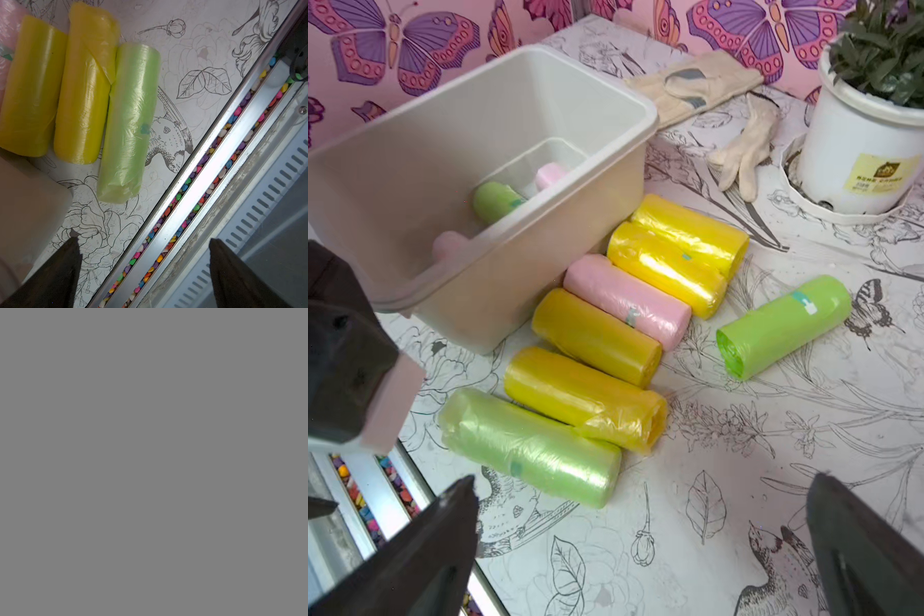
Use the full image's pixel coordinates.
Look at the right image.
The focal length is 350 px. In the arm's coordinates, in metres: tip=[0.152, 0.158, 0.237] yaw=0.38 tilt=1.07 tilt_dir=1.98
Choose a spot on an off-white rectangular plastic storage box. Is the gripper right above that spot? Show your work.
Off-white rectangular plastic storage box: at (490, 287)
Where the gripper would land: (657, 539)
Offset right in the picture: about -0.139 m
Offset up in the picture: about 0.164 m
Picture right, in the arm's axes = (cos(yaw), sin(yaw)) = (cos(0.38), sin(0.38)) = (0.929, 0.371)
Picture up, in the arm's axes = (-sin(yaw), cos(yaw)) = (-0.371, 0.929)
Move = offset right * picture right + offset up * picture up = -0.139 * (0.929, 0.371) + 0.164 * (-0.371, 0.929) = (-0.190, 0.101) m
New position = tip + move = (0.152, 0.158) + (-0.190, 0.101) = (-0.038, 0.259) m
Length of the move = sqrt((-0.190)^2 + 0.101^2) = 0.215 m
Lined up (within 0.02 m)? 0.215 >= 0.02, so no
